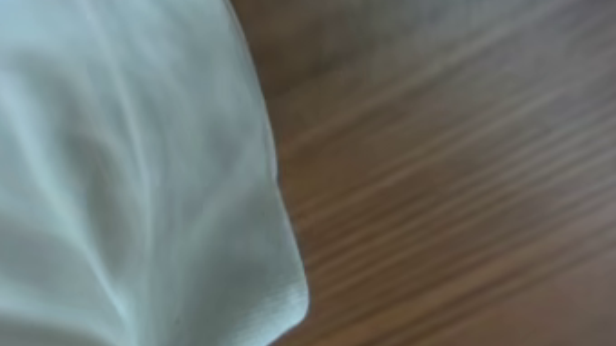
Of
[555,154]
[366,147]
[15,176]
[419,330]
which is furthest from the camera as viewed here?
[419,330]

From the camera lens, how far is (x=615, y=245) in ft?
0.873

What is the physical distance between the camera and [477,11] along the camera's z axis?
0.523ft

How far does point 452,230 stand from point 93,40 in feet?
0.479

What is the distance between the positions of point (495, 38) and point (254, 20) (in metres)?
0.069

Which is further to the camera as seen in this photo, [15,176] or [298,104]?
[298,104]

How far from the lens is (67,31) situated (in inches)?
4.72

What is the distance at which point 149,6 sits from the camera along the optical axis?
12.1 centimetres

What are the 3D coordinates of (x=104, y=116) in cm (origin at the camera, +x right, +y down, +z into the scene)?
(-4.7, -1.3, 13.0)

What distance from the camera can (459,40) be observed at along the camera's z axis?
6.44 inches

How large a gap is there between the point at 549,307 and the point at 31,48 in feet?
0.819

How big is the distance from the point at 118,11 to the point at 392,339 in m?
0.189

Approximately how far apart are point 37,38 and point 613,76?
0.167 meters

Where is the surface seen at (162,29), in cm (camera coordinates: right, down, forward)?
(-3.2, -3.1, 12.4)

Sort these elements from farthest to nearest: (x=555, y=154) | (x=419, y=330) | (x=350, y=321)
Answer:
(x=419, y=330), (x=350, y=321), (x=555, y=154)

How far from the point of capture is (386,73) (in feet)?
0.532

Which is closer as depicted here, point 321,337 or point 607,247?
point 321,337

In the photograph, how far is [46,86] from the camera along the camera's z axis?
0.410 feet

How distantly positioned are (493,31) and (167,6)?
0.293 feet

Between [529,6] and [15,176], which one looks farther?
[529,6]

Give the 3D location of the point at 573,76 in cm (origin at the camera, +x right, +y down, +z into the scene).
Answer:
(7.6, -2.8, 18.9)

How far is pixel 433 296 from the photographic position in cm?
24.6

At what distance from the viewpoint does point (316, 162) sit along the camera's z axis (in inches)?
6.86
